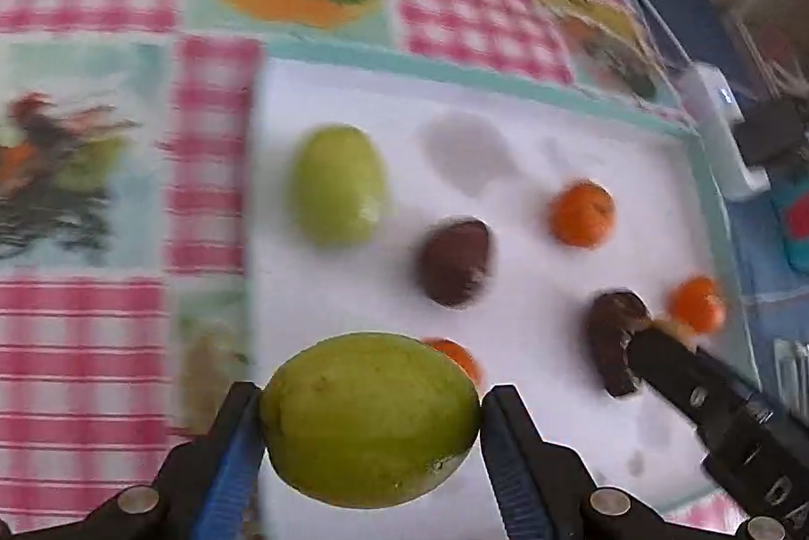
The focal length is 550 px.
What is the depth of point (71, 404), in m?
0.184
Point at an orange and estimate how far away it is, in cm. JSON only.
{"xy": [582, 212], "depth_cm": 26.4}
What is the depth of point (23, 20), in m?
0.223
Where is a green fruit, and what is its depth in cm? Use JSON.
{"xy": [369, 418], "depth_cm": 10.0}
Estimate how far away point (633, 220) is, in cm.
31.2
